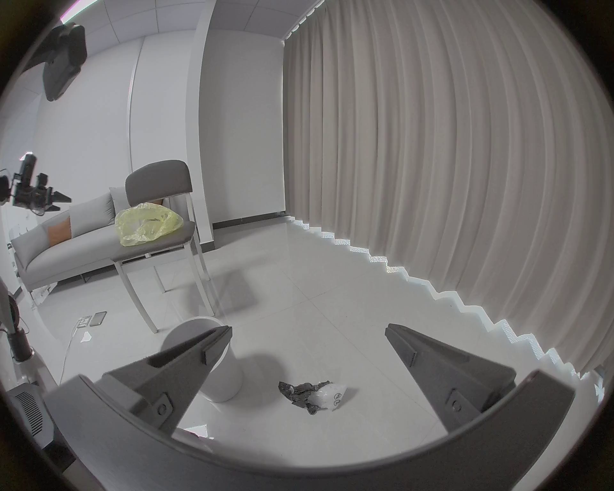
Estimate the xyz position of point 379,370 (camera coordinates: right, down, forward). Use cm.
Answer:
(27.4, 47.2, 50.3)

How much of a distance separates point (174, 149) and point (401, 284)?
7.938 feet

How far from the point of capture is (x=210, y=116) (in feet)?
5.017

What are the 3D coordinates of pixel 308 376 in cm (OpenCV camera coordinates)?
(0.4, 47.4, 50.6)

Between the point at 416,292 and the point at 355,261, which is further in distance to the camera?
the point at 355,261

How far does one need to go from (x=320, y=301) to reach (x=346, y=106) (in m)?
1.521

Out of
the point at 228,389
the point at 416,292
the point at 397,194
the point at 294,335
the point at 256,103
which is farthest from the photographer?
the point at 256,103

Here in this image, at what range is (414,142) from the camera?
78.0 cm

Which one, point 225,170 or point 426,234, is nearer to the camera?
point 426,234

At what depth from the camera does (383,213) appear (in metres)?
1.130

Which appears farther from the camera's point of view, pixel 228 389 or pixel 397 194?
pixel 397 194

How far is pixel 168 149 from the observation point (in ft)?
4.219

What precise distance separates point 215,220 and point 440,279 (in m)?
2.410

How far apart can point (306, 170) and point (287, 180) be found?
53.0 centimetres

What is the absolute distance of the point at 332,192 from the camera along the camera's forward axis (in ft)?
5.228

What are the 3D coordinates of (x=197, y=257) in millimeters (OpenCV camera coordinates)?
(-992, 109, 1337)

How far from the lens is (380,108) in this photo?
34.63 inches

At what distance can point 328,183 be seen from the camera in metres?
1.578

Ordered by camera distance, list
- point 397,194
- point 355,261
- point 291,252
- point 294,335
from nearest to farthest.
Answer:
point 294,335
point 397,194
point 355,261
point 291,252

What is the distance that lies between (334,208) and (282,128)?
1523 millimetres

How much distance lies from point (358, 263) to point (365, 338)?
2.202 feet

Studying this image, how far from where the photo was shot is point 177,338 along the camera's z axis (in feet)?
1.341

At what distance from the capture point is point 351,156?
1.278 m
